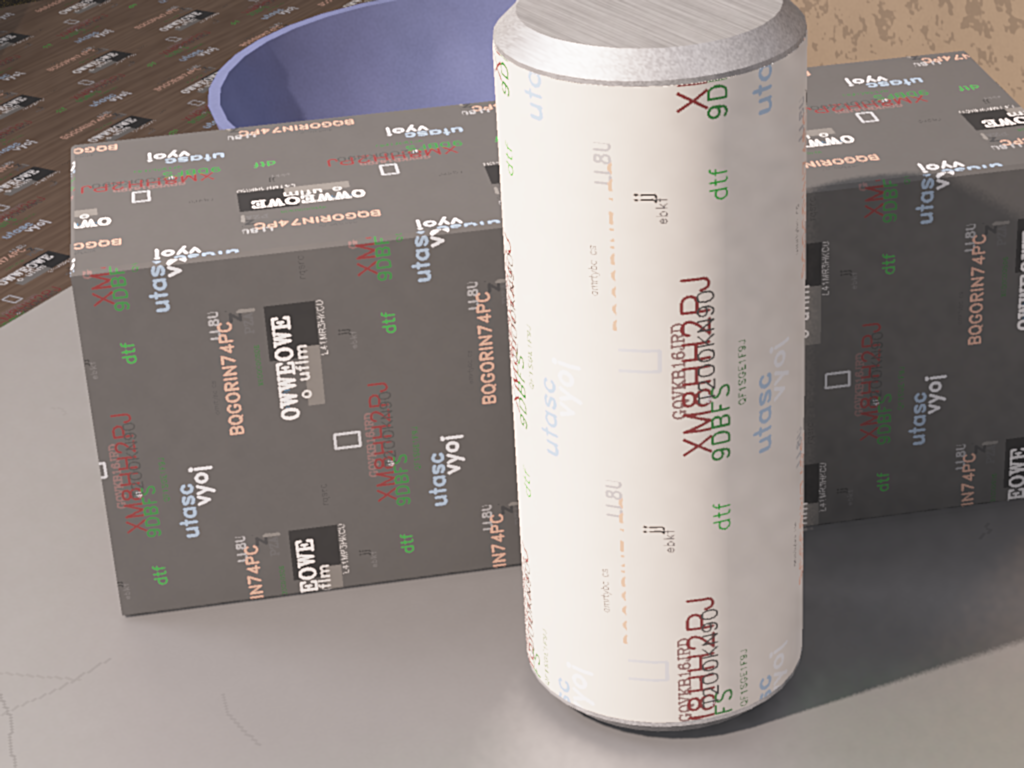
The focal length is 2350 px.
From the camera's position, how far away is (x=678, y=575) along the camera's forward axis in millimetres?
417

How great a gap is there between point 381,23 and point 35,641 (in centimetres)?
25.8

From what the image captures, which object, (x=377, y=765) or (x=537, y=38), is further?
(x=377, y=765)

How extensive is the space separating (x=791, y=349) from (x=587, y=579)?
0.056 m

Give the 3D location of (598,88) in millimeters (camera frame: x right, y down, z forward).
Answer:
(14, -47, 376)

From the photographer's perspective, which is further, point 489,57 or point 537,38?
point 489,57

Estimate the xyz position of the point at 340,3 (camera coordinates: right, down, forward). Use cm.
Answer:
(-21.0, -46.5, 287.1)

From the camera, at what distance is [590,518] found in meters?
0.416

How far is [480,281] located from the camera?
46.0 centimetres

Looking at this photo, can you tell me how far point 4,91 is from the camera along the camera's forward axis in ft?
8.705

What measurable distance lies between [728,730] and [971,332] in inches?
4.08

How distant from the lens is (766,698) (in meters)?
0.438

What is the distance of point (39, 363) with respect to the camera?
0.587 metres

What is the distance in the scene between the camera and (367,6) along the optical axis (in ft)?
2.199

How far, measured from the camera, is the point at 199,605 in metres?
0.483

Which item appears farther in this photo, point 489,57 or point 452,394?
point 489,57

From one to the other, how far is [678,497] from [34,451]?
7.72 inches
